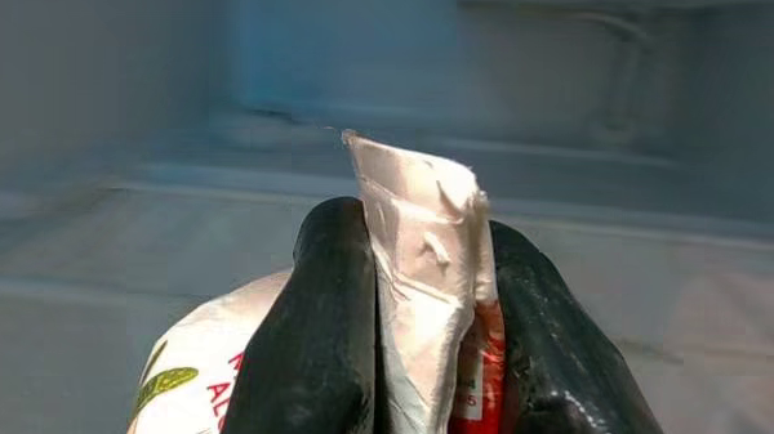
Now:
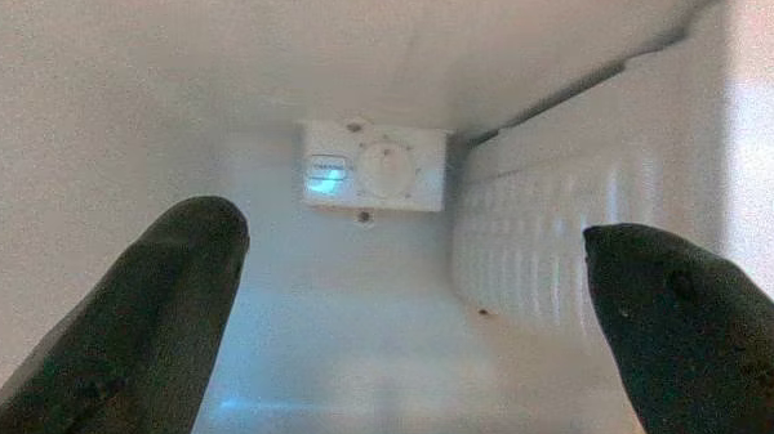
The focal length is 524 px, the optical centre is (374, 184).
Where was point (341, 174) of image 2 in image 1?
out of view
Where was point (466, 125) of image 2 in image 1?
out of view
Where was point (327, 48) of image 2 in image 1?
out of view
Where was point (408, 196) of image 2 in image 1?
out of view
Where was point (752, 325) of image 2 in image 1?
on the gripper
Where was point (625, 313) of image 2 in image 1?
on the gripper
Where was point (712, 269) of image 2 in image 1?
on the gripper
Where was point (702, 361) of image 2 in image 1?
on the gripper
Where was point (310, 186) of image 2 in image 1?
out of view
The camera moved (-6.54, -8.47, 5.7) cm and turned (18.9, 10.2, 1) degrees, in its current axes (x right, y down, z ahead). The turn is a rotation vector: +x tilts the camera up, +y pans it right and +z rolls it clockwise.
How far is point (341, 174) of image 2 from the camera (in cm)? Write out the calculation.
Match in image 1: out of view, so can't triangulate
Depth ≈ 28.4 cm
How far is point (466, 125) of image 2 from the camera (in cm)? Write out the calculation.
Match in image 1: out of view, so can't triangulate
Depth ≈ 28.1 cm
